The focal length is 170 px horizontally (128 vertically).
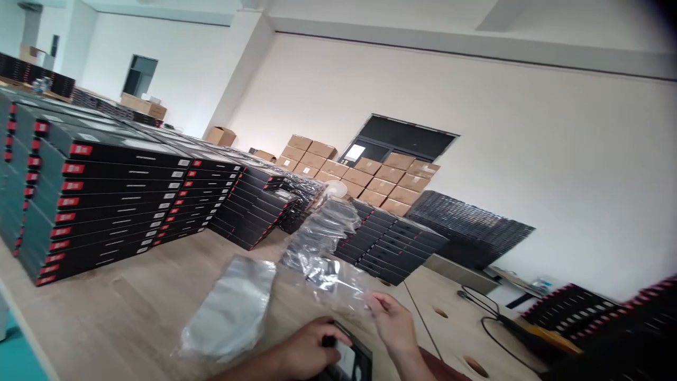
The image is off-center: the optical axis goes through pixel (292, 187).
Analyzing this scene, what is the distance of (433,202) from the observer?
223.1 centimetres

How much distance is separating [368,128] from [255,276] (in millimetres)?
2857

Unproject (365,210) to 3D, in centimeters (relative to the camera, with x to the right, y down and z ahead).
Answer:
(30.8, 12.7, 71.1)

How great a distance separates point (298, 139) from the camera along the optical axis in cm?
244.2

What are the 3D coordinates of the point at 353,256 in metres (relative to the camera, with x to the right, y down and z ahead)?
(0.276, 0.410, 0.759)

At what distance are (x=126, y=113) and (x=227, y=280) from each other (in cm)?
169.9

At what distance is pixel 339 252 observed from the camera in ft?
2.533

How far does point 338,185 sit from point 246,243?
5.830 ft

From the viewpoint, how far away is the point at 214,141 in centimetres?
330.9

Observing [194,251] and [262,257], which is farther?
[262,257]

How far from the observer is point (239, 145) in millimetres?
3480

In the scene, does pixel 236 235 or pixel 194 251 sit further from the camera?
pixel 236 235

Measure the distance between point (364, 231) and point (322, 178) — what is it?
177.7 cm

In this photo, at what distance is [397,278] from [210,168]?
910 millimetres

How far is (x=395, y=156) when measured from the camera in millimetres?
2068

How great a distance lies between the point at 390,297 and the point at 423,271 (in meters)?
0.876

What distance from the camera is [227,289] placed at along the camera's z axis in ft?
1.325

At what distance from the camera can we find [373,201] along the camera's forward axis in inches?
88.30

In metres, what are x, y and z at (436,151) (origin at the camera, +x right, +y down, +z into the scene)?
(2.002, -0.666, 2.326)

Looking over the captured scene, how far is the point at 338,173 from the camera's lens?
238.4 centimetres
